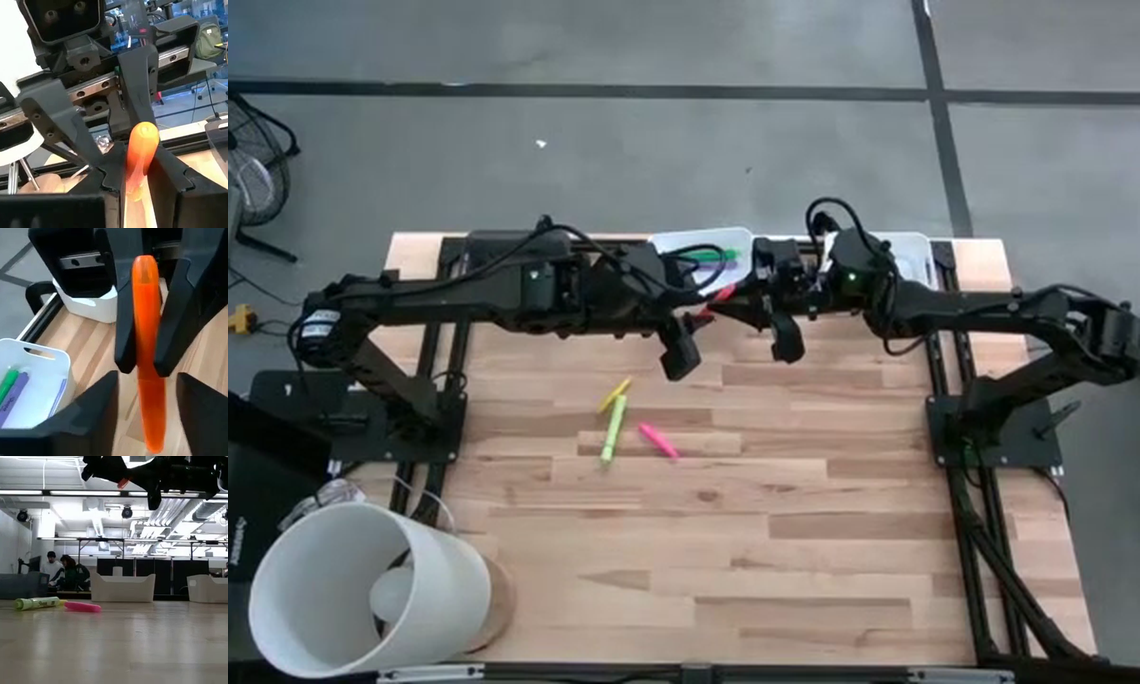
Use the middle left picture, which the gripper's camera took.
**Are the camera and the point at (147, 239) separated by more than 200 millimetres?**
No.

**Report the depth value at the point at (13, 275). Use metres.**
2.007 metres.

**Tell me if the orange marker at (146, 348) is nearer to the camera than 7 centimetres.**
No.

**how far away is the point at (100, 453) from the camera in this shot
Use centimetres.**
6.7 centimetres.

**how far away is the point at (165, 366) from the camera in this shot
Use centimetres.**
9.0 centimetres.

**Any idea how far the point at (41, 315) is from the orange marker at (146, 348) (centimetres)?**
44.6 centimetres.

